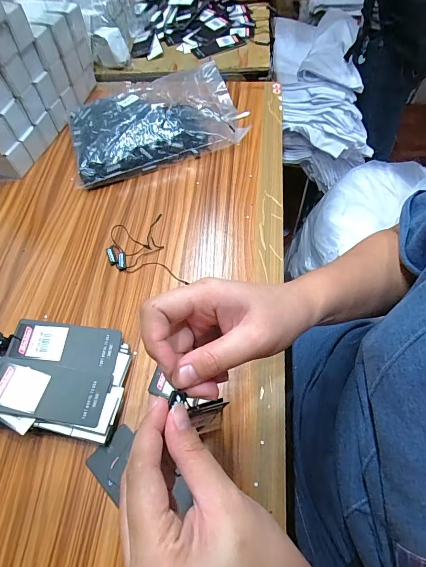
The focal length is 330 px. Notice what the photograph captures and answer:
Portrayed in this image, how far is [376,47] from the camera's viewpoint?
88.0 centimetres

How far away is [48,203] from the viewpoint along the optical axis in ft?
1.66

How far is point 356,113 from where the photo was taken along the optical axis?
984 millimetres

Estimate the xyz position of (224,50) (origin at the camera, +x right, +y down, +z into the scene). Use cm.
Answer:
(2.4, -48.2, 68.3)

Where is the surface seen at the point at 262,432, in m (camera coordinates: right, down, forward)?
(0.049, 0.147, 0.326)

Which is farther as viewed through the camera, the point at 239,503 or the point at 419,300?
the point at 419,300

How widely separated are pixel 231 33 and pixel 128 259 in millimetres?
589

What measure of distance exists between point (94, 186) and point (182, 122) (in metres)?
0.17

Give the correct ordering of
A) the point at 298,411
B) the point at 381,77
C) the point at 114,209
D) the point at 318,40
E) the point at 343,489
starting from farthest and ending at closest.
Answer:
the point at 318,40
the point at 381,77
the point at 114,209
the point at 298,411
the point at 343,489

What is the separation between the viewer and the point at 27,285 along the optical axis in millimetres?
428

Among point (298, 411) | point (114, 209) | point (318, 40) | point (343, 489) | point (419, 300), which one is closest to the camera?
point (419, 300)

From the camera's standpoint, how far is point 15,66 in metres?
0.48

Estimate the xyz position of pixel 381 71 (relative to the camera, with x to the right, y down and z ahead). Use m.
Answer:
(0.459, -0.579, 0.902)

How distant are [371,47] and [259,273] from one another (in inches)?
33.83

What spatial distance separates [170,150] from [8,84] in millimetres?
244

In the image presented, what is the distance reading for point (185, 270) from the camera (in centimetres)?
42.8

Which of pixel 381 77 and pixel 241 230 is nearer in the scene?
pixel 241 230

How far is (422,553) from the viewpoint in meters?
0.19

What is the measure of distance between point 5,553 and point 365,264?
0.41 metres

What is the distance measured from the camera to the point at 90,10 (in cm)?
63.3

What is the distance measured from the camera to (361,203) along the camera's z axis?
3.179 ft

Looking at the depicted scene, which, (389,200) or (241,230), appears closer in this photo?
(241,230)

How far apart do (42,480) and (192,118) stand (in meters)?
0.52
